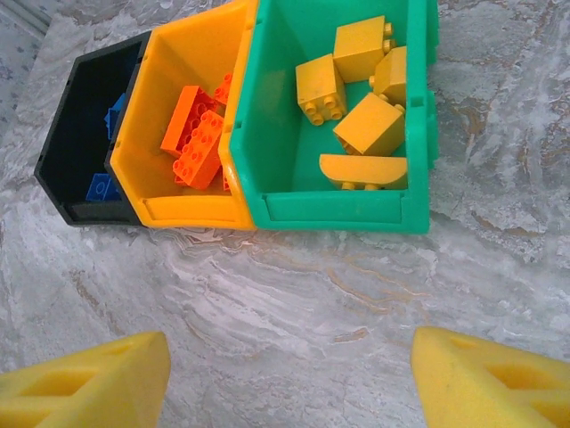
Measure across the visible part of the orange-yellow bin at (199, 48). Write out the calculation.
Real size ~ 18.2 cm
Edge pixels: (182, 226), (185, 19)
Size in the image = sqrt((185 - 182)**2 + (226 - 19)**2) = 207 px
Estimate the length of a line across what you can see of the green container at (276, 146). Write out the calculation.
Real size ~ 12.2 cm
Edge pixels: (237, 116), (435, 116)
Size in the image = 435 - 237 = 198 px
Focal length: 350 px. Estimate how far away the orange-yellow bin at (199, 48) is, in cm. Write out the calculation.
Depth = focal length * real size / size in the image = 350 * 18.2 / 207 = 30.8 cm
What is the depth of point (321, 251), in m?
0.26
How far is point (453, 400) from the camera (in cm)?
7.2
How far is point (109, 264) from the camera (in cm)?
36.8
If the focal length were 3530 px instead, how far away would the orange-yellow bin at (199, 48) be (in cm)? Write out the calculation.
Depth = focal length * real size / size in the image = 3530 * 18.2 / 207 = 310.4 cm
